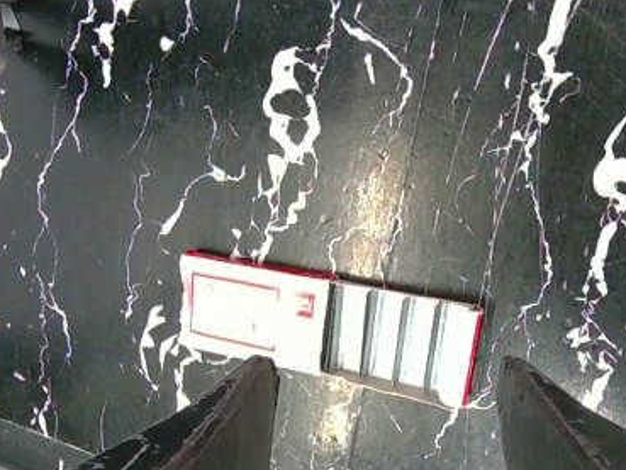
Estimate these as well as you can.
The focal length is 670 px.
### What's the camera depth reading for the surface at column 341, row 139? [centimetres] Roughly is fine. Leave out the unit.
26

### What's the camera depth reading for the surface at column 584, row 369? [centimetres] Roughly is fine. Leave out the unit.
23

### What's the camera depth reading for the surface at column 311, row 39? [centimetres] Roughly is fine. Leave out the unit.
26

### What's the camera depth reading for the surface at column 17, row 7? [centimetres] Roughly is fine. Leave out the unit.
32

